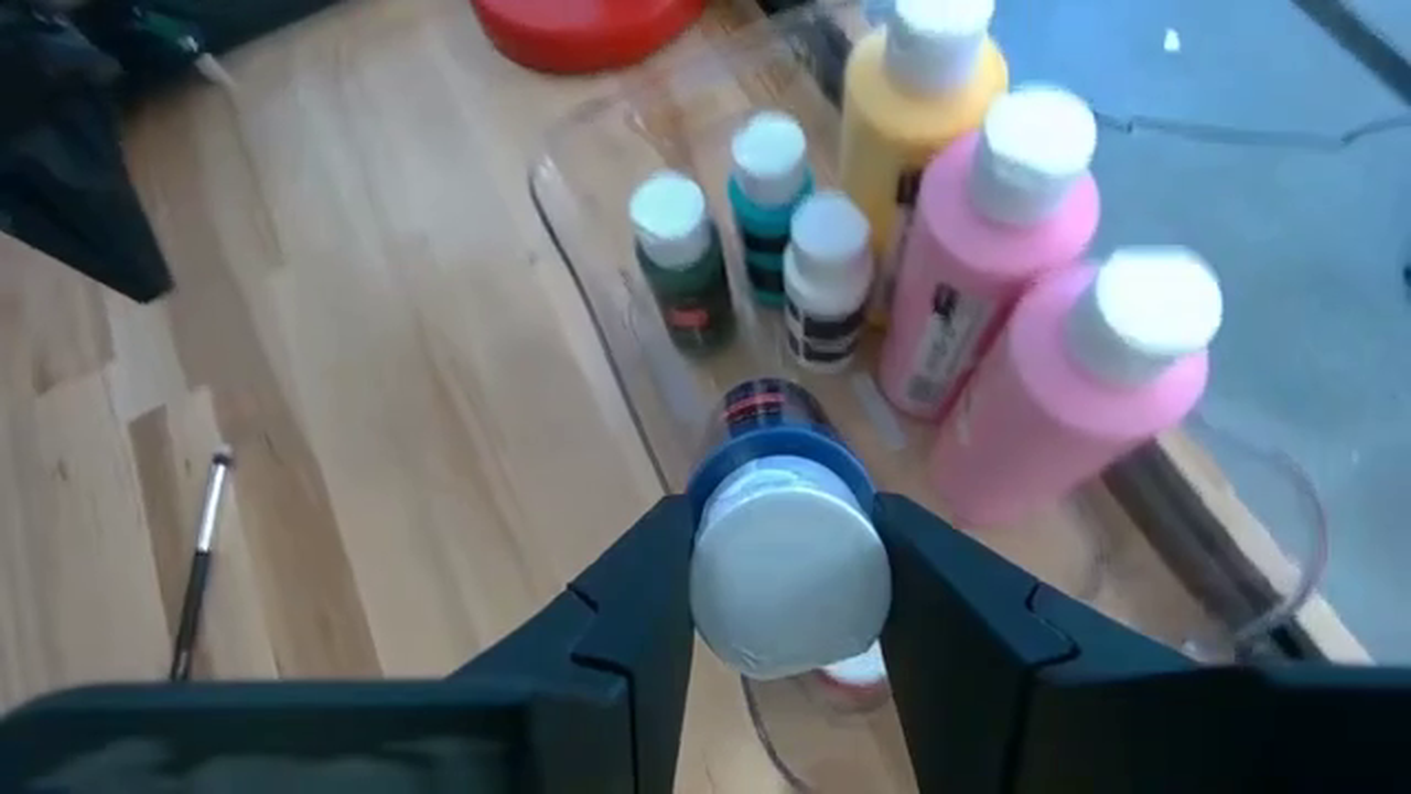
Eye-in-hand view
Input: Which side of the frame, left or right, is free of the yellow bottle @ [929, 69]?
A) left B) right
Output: A
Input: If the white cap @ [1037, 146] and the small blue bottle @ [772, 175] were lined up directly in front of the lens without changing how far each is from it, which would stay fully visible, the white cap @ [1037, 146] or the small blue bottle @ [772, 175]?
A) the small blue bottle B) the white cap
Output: B
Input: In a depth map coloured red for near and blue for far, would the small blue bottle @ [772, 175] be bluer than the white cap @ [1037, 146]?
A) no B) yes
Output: B
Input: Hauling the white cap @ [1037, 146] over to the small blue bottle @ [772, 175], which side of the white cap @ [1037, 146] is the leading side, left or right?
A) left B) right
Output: A
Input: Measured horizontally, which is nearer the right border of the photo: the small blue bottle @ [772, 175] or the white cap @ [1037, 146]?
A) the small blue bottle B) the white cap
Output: B
